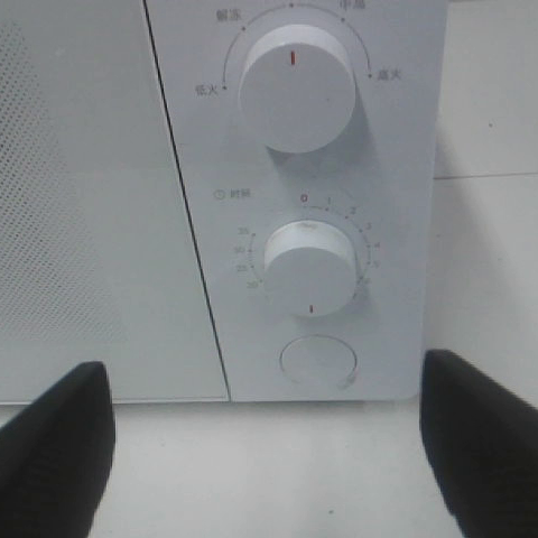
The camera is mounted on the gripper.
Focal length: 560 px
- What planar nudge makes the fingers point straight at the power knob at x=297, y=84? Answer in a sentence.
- Jog 1.4 cm right and 5.8 cm up.
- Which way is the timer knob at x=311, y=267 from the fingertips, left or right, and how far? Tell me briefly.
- Just about 2.2 cm right.
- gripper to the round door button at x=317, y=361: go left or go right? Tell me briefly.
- Confirmed: right.
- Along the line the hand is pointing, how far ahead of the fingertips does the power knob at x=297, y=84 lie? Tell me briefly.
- The power knob at x=297, y=84: 7.4 cm.
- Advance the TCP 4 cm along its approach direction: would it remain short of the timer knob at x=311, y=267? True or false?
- True.
